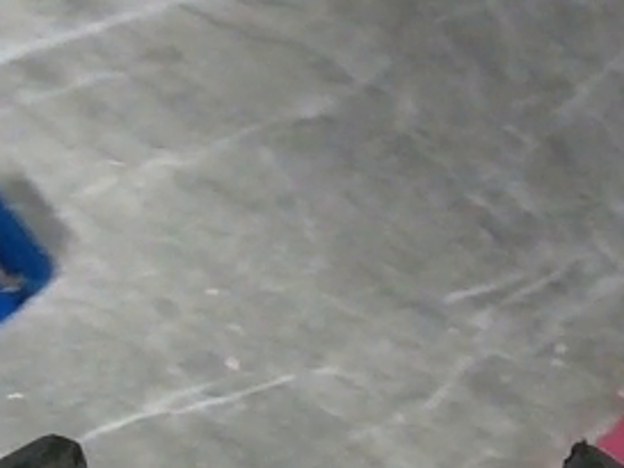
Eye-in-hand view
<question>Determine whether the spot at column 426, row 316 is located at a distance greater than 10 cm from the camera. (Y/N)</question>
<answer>Y.</answer>
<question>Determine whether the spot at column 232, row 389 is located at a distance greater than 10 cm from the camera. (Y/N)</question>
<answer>Y.</answer>
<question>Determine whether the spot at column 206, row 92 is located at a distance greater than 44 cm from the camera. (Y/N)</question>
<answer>N.</answer>
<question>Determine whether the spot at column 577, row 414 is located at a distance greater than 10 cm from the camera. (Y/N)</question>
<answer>Y.</answer>
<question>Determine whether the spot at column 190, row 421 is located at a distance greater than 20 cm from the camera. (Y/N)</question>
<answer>Y.</answer>
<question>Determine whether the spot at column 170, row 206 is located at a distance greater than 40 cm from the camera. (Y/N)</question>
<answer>N.</answer>
